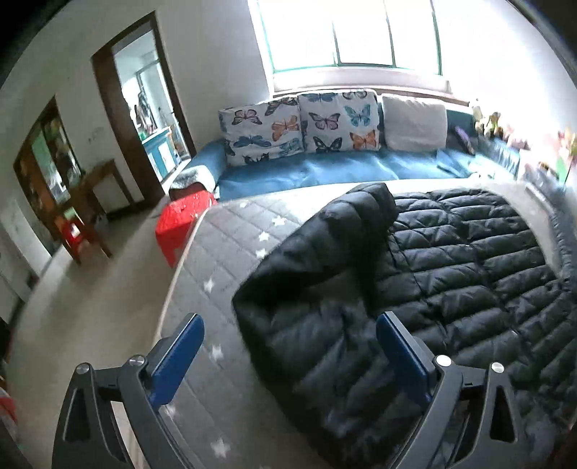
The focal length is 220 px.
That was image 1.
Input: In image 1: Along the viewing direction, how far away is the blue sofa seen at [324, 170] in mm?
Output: 1494 mm
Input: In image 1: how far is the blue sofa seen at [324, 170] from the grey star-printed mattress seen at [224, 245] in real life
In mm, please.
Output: 1243 mm
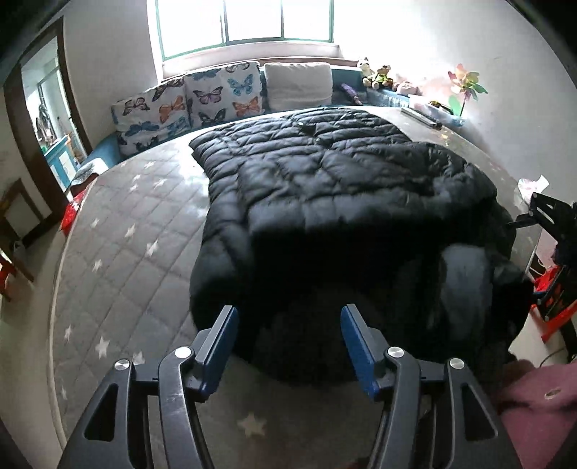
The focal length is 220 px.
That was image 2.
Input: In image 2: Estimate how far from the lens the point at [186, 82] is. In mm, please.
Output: 1407 mm
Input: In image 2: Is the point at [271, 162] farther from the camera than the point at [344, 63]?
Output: no
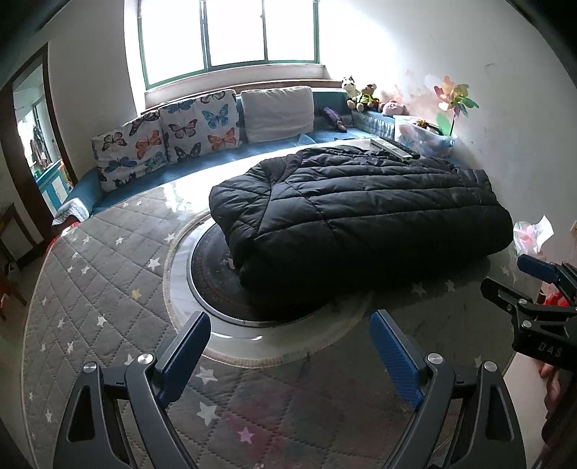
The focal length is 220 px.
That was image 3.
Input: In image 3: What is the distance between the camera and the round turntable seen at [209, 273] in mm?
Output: 354 mm
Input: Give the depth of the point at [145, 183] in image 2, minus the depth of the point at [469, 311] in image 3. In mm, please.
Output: 142 mm
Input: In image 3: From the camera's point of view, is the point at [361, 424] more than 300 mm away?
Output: no
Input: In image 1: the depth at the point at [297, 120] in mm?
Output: 1646 mm
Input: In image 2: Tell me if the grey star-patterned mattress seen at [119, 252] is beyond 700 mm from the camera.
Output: no
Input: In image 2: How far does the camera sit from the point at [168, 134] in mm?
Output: 1612 mm
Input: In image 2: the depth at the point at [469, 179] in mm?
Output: 251 mm
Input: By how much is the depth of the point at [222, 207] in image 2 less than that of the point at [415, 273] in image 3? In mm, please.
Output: 61 mm
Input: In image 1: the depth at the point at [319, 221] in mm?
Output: 296 mm
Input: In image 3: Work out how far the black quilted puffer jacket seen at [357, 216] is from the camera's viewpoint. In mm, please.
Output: 271 mm
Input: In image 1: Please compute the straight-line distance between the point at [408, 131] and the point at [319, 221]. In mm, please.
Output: 1986 mm
